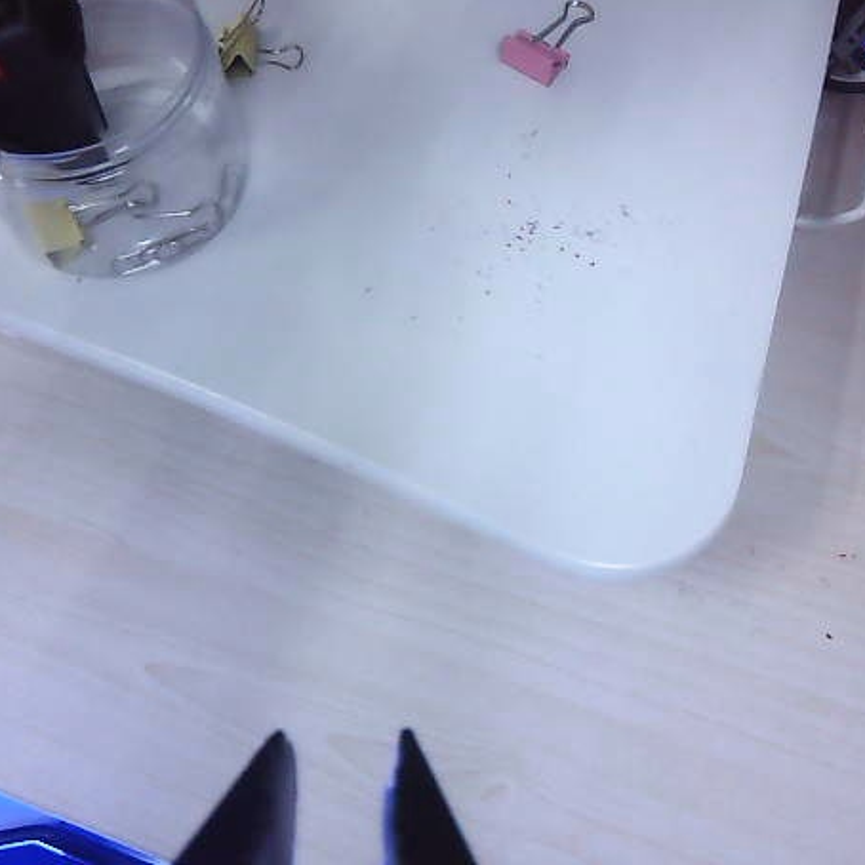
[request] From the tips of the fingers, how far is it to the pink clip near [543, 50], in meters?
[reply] 0.338
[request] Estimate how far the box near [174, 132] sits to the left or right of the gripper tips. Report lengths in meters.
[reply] left: 0.091
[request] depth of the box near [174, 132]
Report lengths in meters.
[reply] 0.320
